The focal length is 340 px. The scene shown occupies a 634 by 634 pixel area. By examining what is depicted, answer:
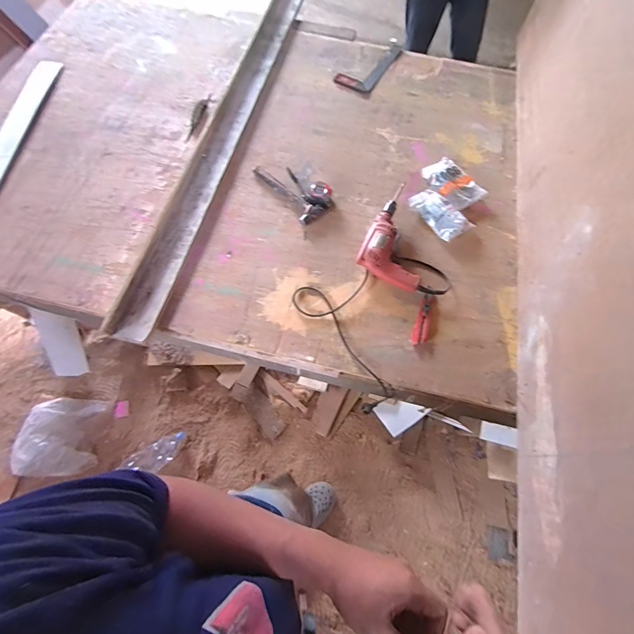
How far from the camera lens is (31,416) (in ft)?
4.84

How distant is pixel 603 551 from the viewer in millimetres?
477

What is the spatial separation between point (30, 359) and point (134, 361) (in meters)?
0.52

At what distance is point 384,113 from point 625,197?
785mm

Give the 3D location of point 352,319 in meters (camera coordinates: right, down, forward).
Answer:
(0.087, 0.005, 0.842)

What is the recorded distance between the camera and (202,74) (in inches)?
47.41

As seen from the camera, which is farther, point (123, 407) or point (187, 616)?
point (123, 407)

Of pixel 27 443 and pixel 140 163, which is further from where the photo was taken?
pixel 27 443

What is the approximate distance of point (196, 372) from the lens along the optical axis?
1.55m

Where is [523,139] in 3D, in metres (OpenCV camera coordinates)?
(0.647, -0.557, 1.074)

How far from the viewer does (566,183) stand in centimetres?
78.2

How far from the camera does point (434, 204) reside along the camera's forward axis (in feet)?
3.14

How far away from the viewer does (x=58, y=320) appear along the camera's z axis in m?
1.39

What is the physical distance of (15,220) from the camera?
0.95m

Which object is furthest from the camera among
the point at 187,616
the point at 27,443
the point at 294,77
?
the point at 27,443

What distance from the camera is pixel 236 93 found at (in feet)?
3.65

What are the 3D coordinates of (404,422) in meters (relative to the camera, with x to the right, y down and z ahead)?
(0.365, 0.441, 1.434)

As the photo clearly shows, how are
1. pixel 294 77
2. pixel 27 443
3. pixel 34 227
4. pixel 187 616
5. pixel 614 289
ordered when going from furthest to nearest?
pixel 27 443 > pixel 294 77 > pixel 34 227 > pixel 614 289 > pixel 187 616

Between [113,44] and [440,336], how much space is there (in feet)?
4.94

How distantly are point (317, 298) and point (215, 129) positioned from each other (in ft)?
2.07

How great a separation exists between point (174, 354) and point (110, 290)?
72.8 cm

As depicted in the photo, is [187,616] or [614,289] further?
[614,289]

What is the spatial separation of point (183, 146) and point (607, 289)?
112.3cm
